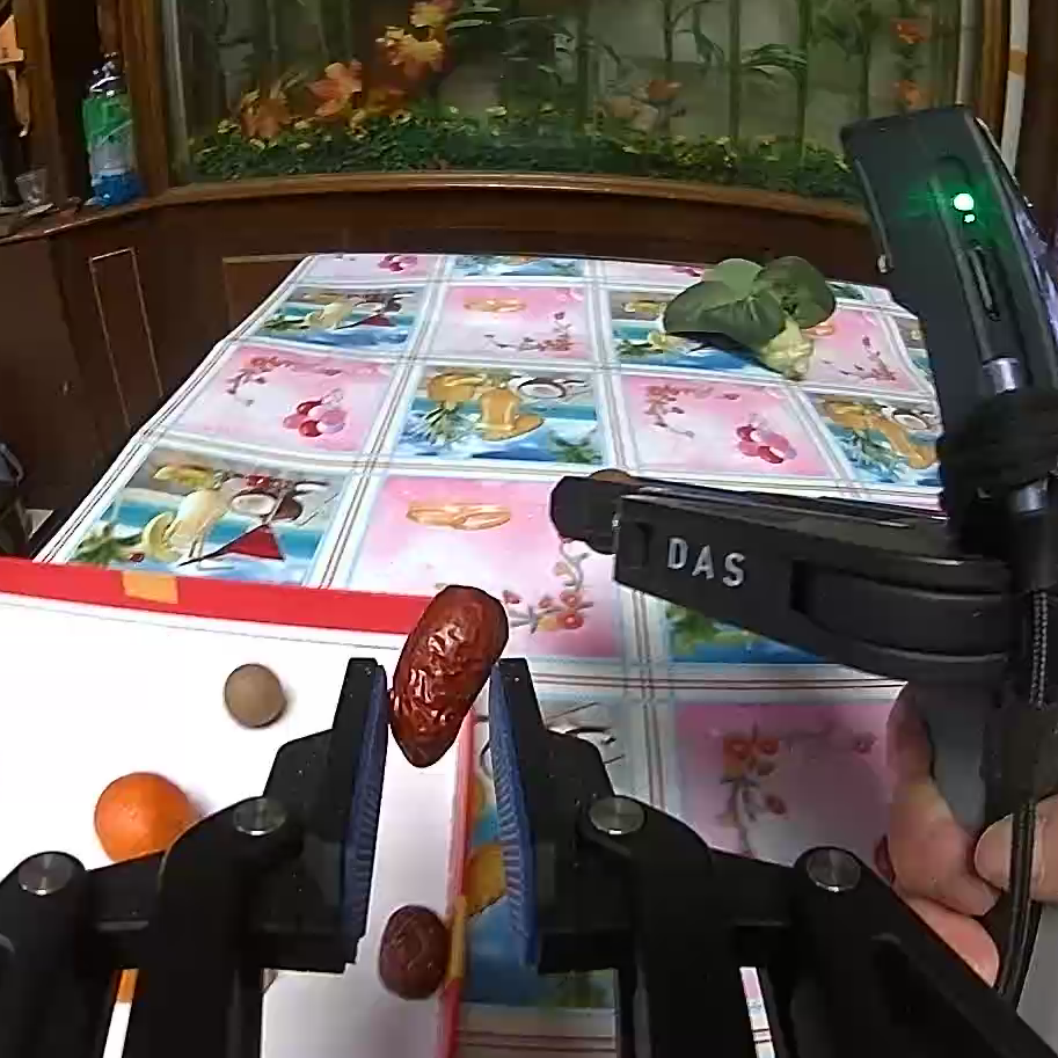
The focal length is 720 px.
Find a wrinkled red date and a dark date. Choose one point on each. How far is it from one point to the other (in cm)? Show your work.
Wrinkled red date: pixel (447, 658), depth ≈ 11.8 cm
Dark date: pixel (416, 941), depth ≈ 16.7 cm
Offset across the image ≈ 9.4 cm
Depth offset = 16.7 - 11.8 = 4.9 cm
Straight-line distance = √(offset across the image² + depth offset²) = √(9.4² + 4.9²) = 10.6 cm
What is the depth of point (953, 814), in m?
0.107
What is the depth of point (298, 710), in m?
0.256
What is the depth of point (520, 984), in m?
0.174
